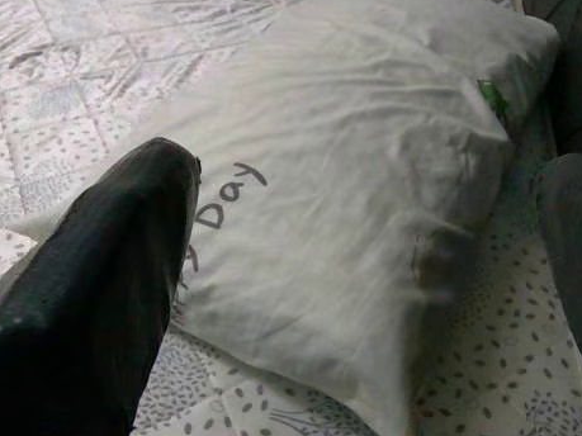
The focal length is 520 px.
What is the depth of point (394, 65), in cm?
48.5
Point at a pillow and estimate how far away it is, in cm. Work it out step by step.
Pixel: (349, 102)
Edge pixels: (150, 116), (470, 238)
Size in the image = √((470 - 150)² + (238 - 116)²) = 342 px
Physical size ≈ 30.5 cm
Distance from the camera = focal length · physical size / size in the image = 520 · 30.5 / 342 = 46.4 cm
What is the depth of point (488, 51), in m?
0.55
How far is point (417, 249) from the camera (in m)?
0.38
